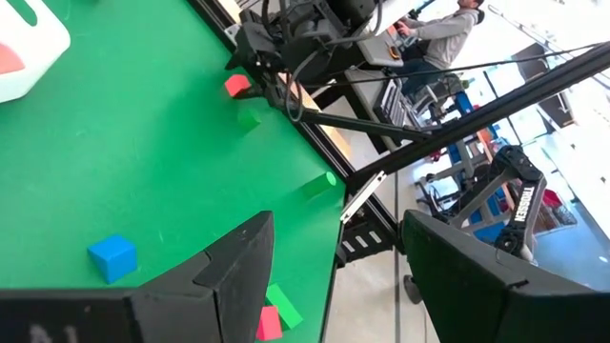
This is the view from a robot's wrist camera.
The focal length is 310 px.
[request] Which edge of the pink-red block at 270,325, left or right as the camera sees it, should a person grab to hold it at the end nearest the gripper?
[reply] Right.
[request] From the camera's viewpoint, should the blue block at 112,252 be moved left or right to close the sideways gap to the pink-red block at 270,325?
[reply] Right.
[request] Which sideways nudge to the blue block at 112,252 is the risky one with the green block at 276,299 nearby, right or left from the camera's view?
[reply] Right.
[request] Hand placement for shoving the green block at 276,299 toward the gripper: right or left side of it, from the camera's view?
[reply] Left.
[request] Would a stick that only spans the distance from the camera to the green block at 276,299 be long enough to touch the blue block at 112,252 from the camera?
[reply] Yes.
